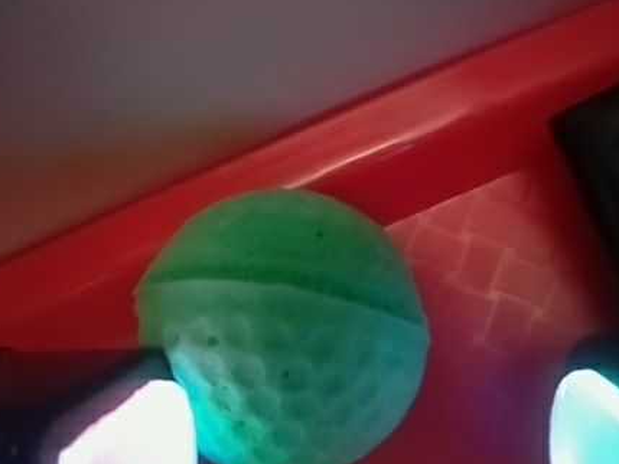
If you stretched a string from the spot at pixel (505, 359) straight to the spot at pixel (463, 450), how long would it be?
18 millimeters
I want to know how far the spot at pixel (45, 300) is from the camera.
91 millimeters
I'd like the distance from the camera to the spot at pixel (505, 359).
87 millimeters
Estimate the distance between the camera and the spot at pixel (443, 234).
93 millimeters
What's the camera depth reading for the spot at pixel (463, 450)?
86 millimeters
Quick sanity check: the spot at pixel (530, 352) more than 100 millimeters out from the camera? Answer yes or no.
no
